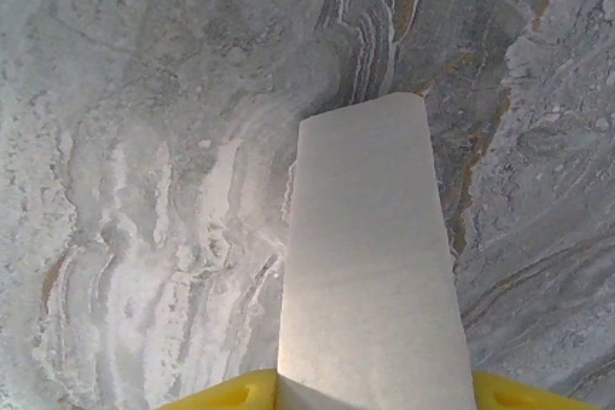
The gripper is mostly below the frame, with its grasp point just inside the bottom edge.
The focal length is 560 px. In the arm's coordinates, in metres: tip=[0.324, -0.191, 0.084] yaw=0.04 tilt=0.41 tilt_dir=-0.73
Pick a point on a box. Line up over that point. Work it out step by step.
Box: pixel (362, 248)
Going straight down, the gripper lands at: (286, 153)
Gap right in the picture: about 0.006 m
Gap up in the picture: about 0.015 m (measured parallel to the ground, though from here the point appears below the landing spot)
Picture right, in the arm's axes = (cos(yaw), sin(yaw)) = (cos(0.04), sin(0.04)) = (0.999, 0.040)
Picture up, in the arm's axes = (-sin(yaw), cos(yaw)) = (-0.040, 0.999)
Move = gap right * picture right + gap up * picture up = 0.006 * (0.999, 0.040) + 0.015 * (-0.040, 0.999) = (0.005, 0.015) m
Goal = tip + move = (0.324, -0.191) + (0.005, 0.015) = (0.329, -0.176) m
Distance to move = sqrt(0.005^2 + 0.015^2) = 0.016 m
Lined up already (within 0.02 m)? 0.016 < 0.02, so yes
